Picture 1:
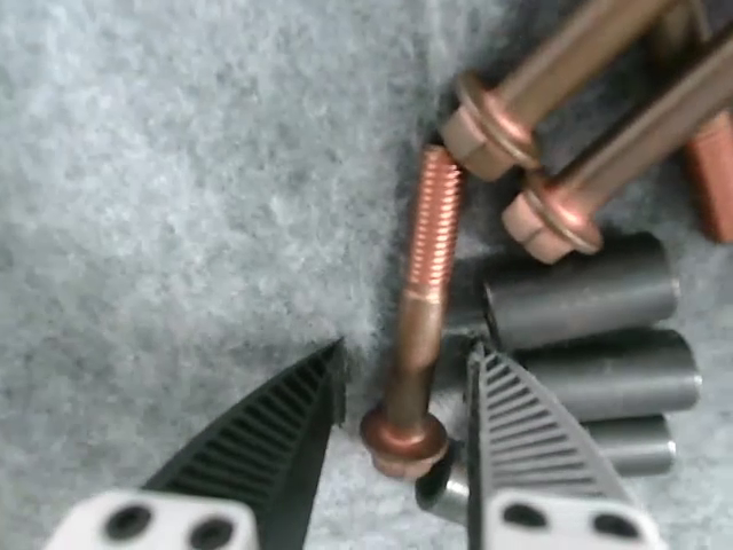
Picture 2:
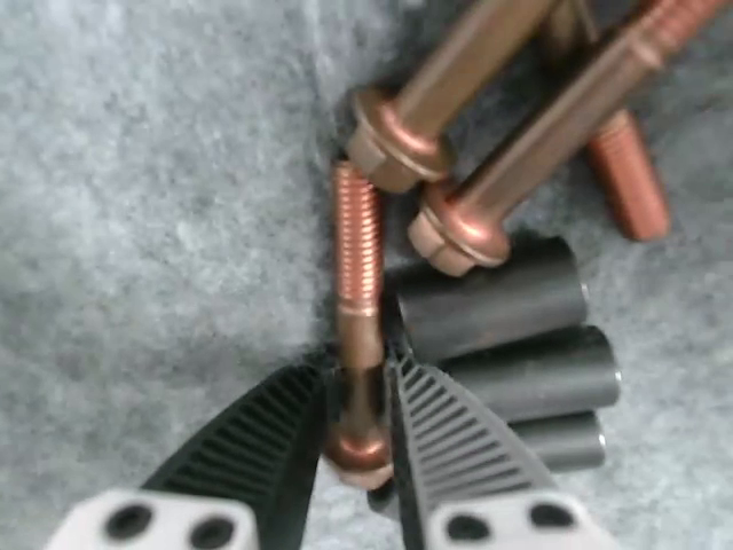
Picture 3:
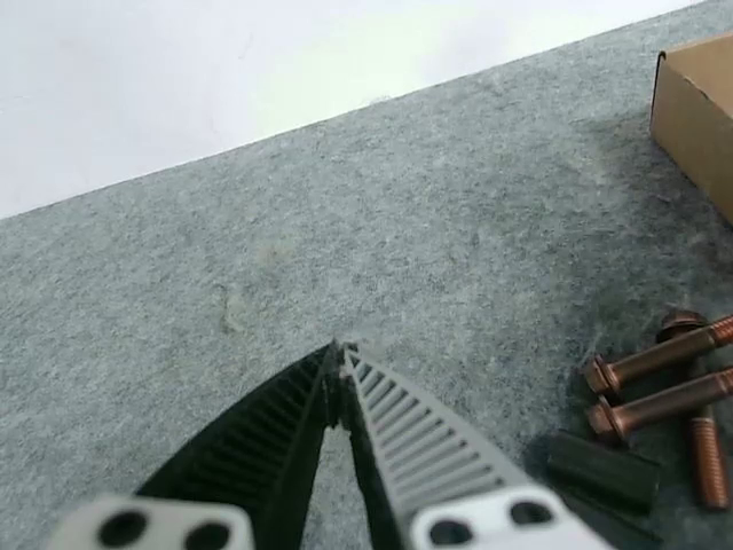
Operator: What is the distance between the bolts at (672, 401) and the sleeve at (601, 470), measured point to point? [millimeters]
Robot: ~37 mm
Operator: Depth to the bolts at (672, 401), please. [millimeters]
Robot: It's roughly 182 mm from the lens.
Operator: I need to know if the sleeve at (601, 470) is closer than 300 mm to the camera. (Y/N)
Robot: Y
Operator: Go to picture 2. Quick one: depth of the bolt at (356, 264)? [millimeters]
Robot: Depth: 90 mm.
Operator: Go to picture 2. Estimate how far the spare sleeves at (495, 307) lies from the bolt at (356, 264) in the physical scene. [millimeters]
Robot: The distance is about 25 mm.
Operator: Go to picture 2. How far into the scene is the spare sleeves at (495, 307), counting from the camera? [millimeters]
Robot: Roughly 89 mm from the viewpoint.
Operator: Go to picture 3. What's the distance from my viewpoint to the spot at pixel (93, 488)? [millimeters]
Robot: 241 mm from the camera.
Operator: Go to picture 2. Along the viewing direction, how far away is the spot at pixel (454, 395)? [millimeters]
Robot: It's 95 mm away.
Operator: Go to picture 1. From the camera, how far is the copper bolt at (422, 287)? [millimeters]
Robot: 95 mm or so.
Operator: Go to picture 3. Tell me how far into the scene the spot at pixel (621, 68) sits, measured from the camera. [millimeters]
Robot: Estimated at 379 mm.
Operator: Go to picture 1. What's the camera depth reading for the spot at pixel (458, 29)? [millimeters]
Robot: I'd estimate 81 mm.
